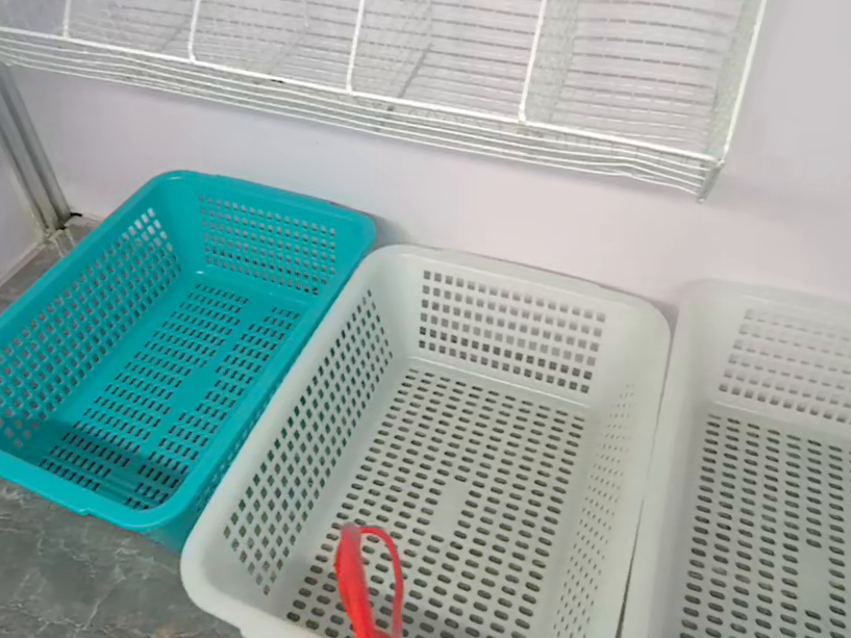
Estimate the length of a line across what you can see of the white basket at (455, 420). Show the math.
Real size ≈ 26.4 cm
Edge pixels: (254, 428), (631, 540)
Size in pixels = √((631 − 254)² + (540 − 428)²) = 393 px
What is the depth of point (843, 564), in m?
0.520
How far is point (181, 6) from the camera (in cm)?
63.0
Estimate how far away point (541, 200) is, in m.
0.619
